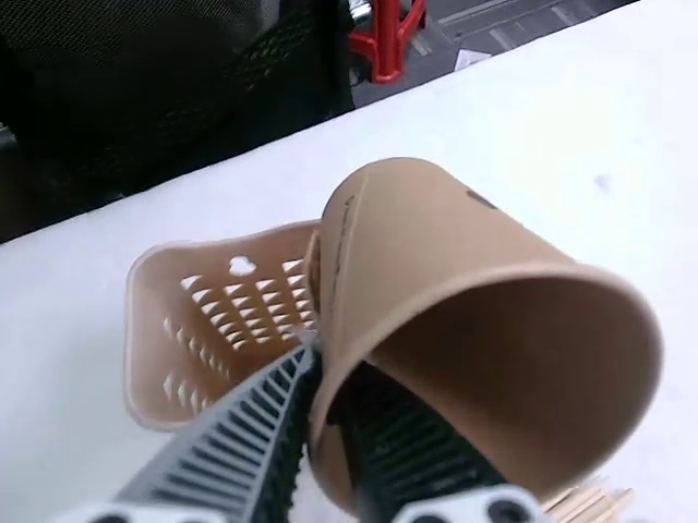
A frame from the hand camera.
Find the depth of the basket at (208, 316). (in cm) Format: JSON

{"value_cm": 25.1}

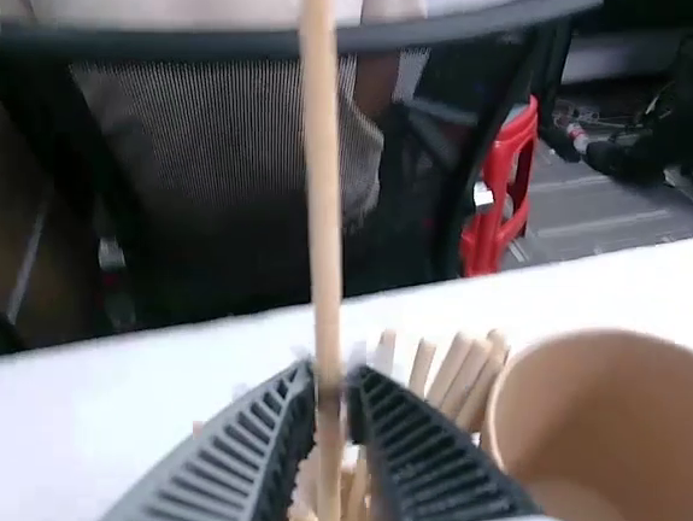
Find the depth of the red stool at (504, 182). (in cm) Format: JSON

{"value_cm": 112.9}

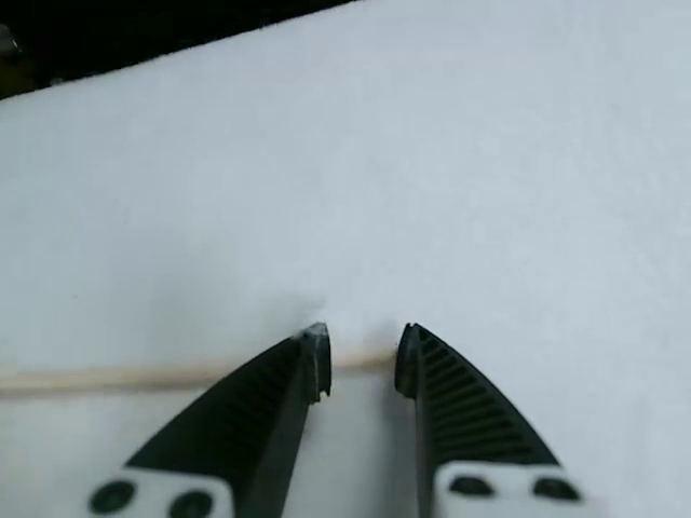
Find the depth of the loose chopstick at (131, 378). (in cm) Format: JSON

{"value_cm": 18.5}

